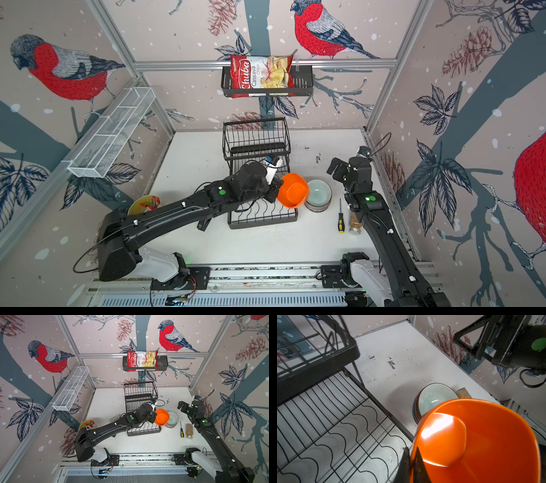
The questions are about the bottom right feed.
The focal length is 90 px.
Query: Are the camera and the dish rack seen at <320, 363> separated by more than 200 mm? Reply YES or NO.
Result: NO
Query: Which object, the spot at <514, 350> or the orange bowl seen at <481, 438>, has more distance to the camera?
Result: Between the spot at <514, 350> and the orange bowl seen at <481, 438>, the greater distance from the camera belongs to the spot at <514, 350>.
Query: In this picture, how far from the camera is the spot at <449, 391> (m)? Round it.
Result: The depth of the spot at <449, 391> is 0.25 m.
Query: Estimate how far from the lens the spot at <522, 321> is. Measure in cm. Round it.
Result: Looking through the camera, the spot at <522, 321> is about 13 cm away.
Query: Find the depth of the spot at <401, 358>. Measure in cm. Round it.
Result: The spot at <401, 358> lies at roughly 46 cm from the camera.
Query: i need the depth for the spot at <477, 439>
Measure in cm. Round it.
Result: Relative to the camera, the spot at <477, 439> sits at a depth of 13 cm.
